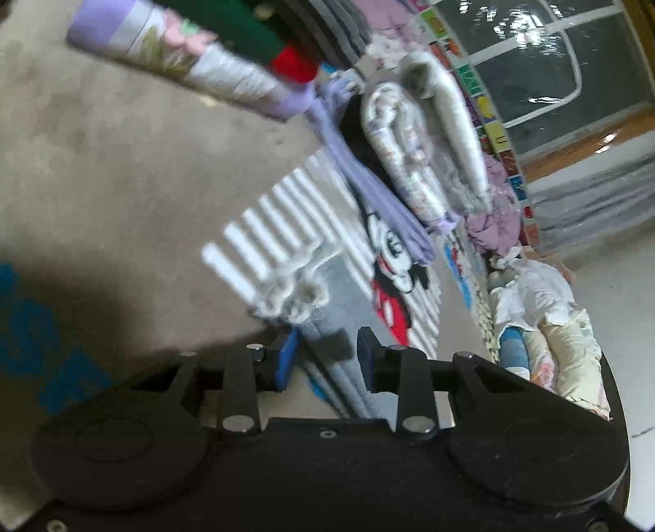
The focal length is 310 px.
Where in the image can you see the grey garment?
(339, 327)

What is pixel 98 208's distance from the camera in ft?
0.344

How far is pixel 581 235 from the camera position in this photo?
144.9 centimetres

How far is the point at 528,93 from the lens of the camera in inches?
46.53

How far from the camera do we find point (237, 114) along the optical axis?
215mm

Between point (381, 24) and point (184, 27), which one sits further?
point (381, 24)

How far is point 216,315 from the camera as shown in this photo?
142 millimetres

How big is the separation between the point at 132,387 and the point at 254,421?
39 millimetres

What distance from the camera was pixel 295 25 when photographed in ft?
0.514

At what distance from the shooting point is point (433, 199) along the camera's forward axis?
386mm

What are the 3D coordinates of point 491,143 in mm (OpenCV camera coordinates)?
(887, -658, 1399)

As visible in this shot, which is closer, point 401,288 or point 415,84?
point 415,84

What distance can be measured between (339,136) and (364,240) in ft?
0.411

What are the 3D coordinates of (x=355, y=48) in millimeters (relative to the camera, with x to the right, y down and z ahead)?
(19, -159, 184)

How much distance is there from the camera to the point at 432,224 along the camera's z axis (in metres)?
0.416

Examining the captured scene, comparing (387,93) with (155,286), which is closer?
(155,286)

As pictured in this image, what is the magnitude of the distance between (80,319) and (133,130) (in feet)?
0.343
